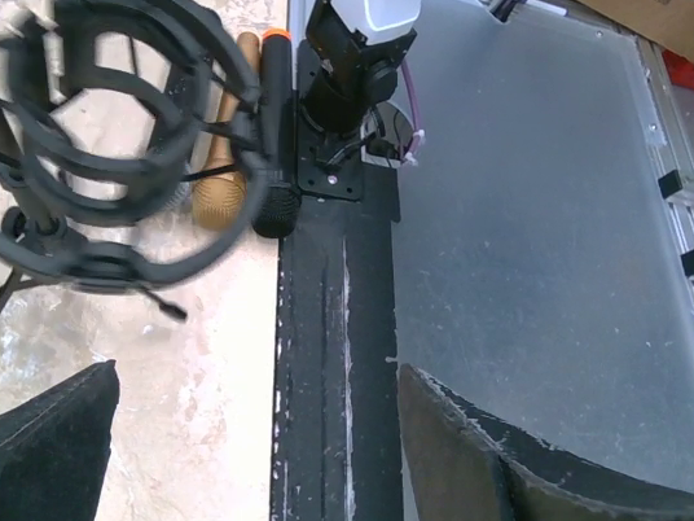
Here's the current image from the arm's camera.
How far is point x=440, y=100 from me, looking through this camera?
26.7 in

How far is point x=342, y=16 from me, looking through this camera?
17.7 in

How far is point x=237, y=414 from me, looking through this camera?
17.2 in

